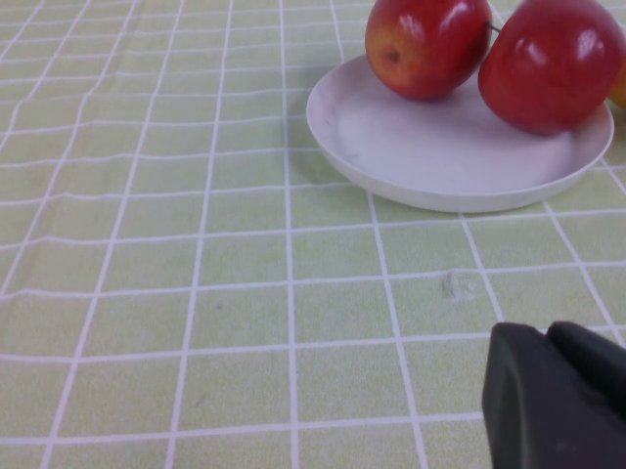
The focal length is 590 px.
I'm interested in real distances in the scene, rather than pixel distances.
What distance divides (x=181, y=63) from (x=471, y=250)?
0.986 ft

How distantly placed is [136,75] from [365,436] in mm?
356

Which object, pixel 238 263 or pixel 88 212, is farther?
pixel 88 212

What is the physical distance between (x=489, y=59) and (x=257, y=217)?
169mm

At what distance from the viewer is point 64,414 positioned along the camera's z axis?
24.7 cm

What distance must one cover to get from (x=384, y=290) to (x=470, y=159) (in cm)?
12.2

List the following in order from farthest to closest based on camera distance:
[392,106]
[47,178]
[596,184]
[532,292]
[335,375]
[392,106], [47,178], [596,184], [532,292], [335,375]

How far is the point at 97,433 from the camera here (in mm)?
239

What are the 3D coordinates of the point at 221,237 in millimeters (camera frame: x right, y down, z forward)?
(-48, -3, 323)

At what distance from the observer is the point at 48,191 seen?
0.362 meters

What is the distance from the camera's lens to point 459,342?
0.862ft

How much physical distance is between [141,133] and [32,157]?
7.1 centimetres

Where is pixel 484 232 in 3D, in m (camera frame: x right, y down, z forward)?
(0.093, -0.006, 0.316)

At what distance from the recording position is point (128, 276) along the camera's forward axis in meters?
0.305

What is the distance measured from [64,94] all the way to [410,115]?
0.262 m

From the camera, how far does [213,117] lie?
0.419 meters

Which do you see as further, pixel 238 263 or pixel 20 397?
pixel 238 263

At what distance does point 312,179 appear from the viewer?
0.359m

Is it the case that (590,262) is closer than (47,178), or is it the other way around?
(590,262)

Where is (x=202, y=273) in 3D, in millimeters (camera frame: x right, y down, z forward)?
(-55, 16, 304)

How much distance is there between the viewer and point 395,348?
26.2cm

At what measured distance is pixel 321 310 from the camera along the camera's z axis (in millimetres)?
281

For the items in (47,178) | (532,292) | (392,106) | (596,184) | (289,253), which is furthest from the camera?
(392,106)
